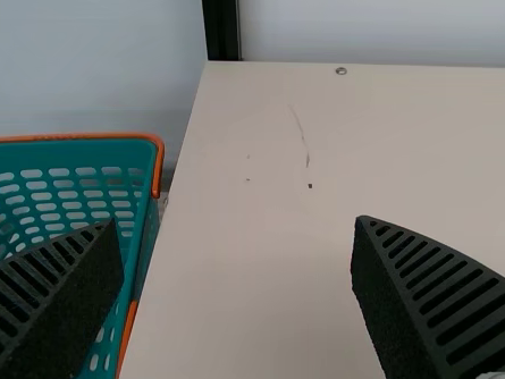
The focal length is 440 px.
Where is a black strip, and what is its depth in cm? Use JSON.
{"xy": [217, 30], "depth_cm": 53.8}
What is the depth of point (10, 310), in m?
0.093
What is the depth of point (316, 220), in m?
0.382
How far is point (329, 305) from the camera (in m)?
0.326
